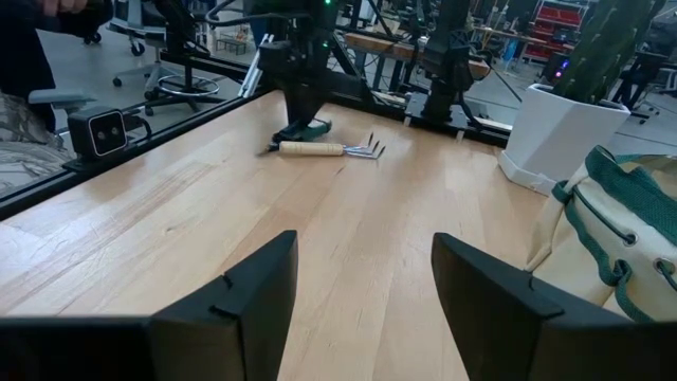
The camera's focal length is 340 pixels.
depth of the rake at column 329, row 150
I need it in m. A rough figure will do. The camera is 0.50 meters from the rake at column 329, row 150.
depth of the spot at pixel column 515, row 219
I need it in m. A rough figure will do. The camera is 0.44 meters from the spot at pixel column 515, row 219.
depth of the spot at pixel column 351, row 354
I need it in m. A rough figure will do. The camera is 0.24 meters from the spot at pixel column 351, row 354.
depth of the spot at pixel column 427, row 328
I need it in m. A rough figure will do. The camera is 0.27 meters from the spot at pixel column 427, row 328.
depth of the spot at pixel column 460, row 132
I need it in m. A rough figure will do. The camera is 0.67 meters from the spot at pixel column 460, row 132.
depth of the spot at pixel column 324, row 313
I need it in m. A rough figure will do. The camera is 0.26 meters from the spot at pixel column 324, row 313.
